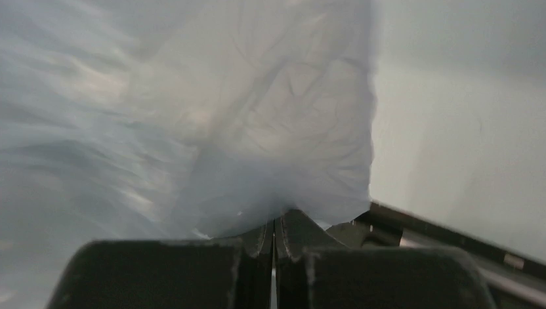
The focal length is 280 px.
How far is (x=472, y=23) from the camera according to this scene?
21.7 cm

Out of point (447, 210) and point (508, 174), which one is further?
point (447, 210)

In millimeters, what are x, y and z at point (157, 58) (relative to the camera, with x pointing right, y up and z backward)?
(-99, 82, -243)

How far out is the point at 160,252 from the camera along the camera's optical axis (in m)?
0.033

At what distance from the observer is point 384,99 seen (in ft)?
0.867

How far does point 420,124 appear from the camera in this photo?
0.836 feet

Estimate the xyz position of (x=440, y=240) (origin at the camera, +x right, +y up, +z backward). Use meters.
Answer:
(0.164, -0.084, -0.272)

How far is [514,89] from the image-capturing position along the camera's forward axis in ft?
0.706

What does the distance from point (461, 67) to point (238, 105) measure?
7.30 inches

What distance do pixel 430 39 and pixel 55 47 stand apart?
1.047 ft

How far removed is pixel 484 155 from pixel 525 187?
4.0cm

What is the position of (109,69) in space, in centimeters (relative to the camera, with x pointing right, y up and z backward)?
(-14.2, 7.4, -24.6)

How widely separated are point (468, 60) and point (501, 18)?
3.3 centimetres

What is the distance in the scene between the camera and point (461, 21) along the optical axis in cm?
22.1

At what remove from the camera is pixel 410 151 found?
0.265 metres

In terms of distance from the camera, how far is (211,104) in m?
0.236

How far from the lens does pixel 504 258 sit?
9.80 inches

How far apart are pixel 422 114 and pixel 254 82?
0.502 ft

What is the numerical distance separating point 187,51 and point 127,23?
5.8 cm

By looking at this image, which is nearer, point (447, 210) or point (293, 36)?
point (293, 36)
